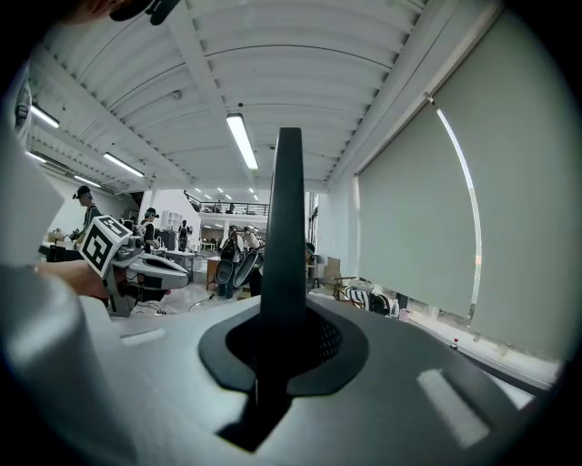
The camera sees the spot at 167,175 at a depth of 10ft.
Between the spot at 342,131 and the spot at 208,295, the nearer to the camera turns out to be the spot at 342,131.
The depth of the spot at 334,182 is 10ft.
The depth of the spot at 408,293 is 3ft.
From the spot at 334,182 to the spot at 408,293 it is 9ft.
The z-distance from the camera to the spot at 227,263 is 8ft.
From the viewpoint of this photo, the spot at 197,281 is 10ft away.
